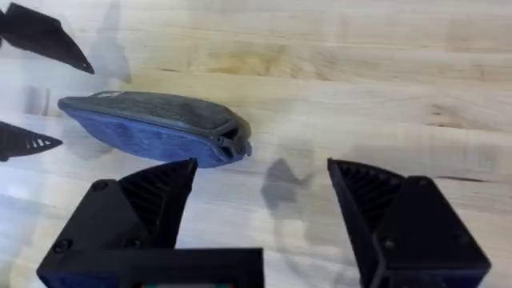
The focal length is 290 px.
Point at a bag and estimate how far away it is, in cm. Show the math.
Position in the image: (170, 128)
Edge pixels: (66, 112), (247, 140)
Size in the image = √((247 − 66)² + (140 − 112)²) = 183 px
True size ≈ 22.3 cm
Distance from the camera = focal length × true size / size in the image = 290 × 22.3 / 183 = 35.3 cm
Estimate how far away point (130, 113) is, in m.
0.336
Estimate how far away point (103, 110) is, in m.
0.342
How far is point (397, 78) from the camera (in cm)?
36.2
